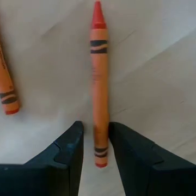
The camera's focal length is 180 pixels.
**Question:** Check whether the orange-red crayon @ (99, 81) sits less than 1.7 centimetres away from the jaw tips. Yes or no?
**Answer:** no

